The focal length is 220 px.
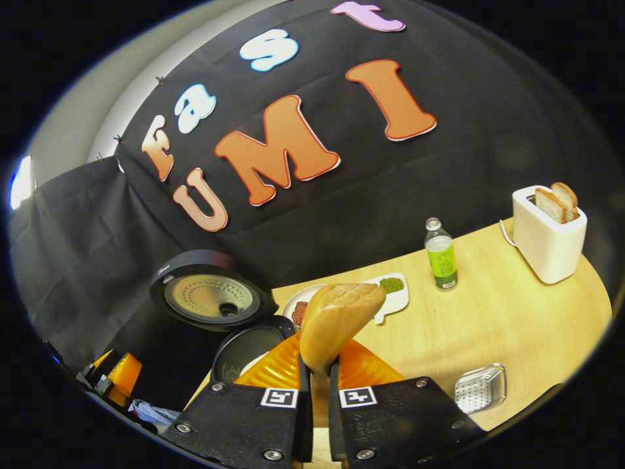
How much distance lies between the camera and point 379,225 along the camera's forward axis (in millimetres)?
649

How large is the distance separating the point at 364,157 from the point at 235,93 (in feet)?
1.653

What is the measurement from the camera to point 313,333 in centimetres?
9.0

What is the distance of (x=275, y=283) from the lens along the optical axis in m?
0.934

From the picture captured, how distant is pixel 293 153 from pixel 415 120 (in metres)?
0.383

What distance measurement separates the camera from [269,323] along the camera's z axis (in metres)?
0.394

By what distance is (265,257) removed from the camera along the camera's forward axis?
2.805 feet

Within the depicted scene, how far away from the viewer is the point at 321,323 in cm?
8.8

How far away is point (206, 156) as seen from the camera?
67.0cm

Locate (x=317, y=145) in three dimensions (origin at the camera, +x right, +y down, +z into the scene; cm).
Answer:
(1.5, -29.8, 56.5)

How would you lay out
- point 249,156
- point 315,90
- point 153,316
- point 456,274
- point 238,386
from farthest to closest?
point 153,316 > point 249,156 > point 315,90 > point 456,274 > point 238,386

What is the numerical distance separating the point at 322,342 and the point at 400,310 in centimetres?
44.0

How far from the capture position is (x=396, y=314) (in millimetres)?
443

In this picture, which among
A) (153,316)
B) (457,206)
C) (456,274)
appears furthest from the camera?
(153,316)

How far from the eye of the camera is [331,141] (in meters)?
0.550

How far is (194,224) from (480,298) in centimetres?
109.0

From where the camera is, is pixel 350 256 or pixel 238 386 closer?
pixel 238 386

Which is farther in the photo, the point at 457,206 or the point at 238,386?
the point at 457,206

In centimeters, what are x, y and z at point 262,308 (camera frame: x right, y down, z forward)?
(-10.1, 16.8, 39.1)

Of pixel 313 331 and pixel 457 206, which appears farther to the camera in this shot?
pixel 457 206

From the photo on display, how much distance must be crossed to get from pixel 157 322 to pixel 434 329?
1.153m

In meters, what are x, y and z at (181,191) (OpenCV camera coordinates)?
(-0.588, -0.221, 0.789)

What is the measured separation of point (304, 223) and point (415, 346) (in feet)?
1.799
